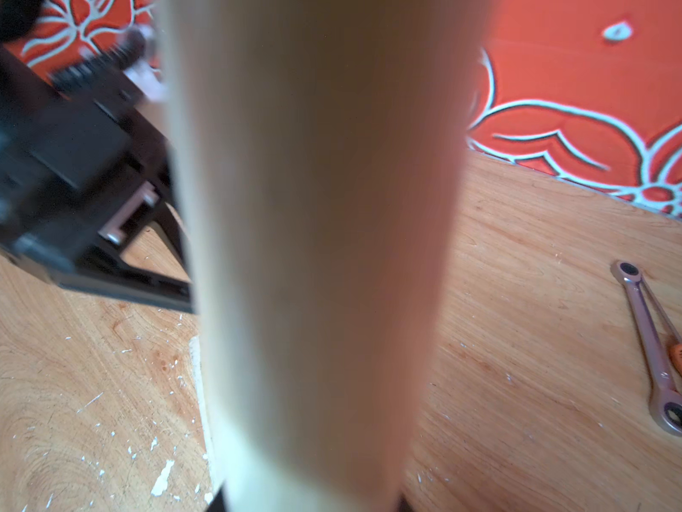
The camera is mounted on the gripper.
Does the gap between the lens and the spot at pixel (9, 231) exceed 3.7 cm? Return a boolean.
true
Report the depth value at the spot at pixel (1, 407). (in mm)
approximately 217 mm
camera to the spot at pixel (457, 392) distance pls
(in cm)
approximately 23.8 cm
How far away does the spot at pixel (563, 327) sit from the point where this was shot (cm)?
approximately 27.4 cm
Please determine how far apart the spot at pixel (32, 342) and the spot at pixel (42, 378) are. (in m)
approximately 0.044 m
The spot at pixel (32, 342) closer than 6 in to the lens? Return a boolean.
false
